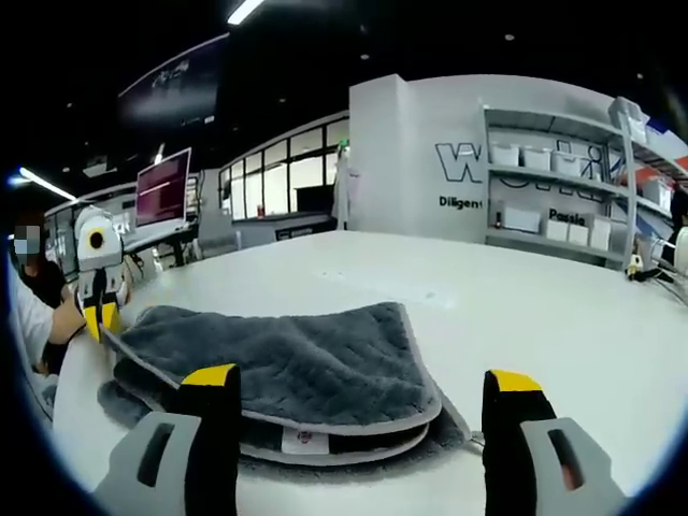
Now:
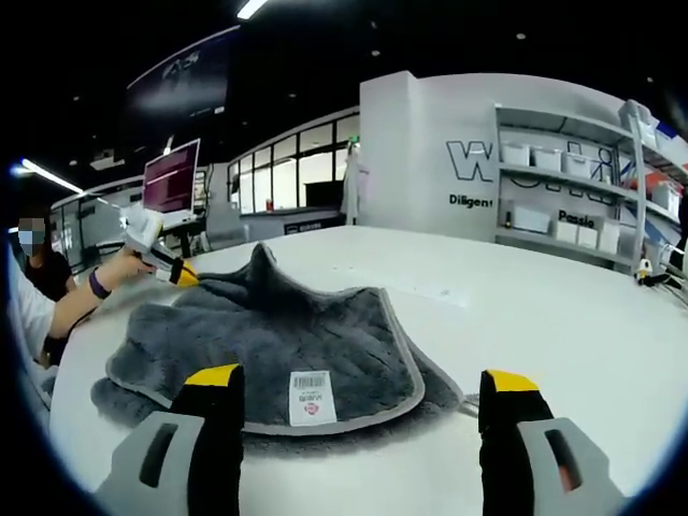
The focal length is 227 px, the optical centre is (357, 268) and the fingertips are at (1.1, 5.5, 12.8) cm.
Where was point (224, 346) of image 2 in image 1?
[224, 352]
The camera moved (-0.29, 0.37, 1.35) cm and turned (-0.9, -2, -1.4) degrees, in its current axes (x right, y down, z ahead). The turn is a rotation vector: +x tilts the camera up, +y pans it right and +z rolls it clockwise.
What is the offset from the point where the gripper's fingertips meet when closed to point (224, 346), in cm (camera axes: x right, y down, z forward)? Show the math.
In image 1: (224, 352)
Lens distortion: too large to triangulate
Depth by eye: about 18.1 cm
Right of the camera: about -12.9 cm
Down from the camera: about 7.6 cm
Offset = (right, down, depth) - fingertips = (-12.9, 7.6, 18.1) - (1.1, 5.5, 12.8) = (-14.0, 2.1, 5.3) cm
Between the fingers? no
